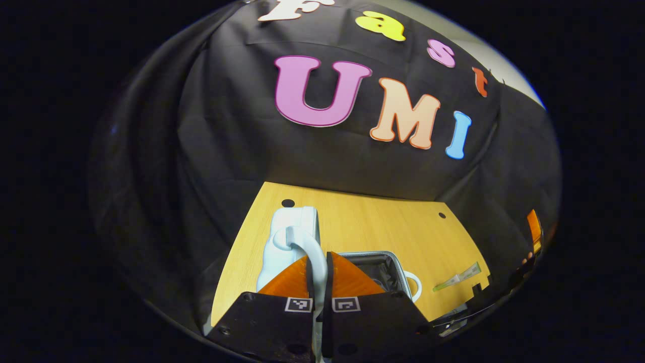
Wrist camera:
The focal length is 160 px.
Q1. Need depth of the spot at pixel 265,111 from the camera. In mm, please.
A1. 387 mm

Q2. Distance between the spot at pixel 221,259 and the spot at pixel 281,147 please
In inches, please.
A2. 35.9 in

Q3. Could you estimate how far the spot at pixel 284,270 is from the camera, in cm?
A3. 9.9 cm

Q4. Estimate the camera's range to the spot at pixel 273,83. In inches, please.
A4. 13.0 in

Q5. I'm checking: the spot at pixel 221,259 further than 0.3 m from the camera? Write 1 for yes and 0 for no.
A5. 1

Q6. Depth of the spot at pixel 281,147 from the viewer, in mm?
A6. 473 mm

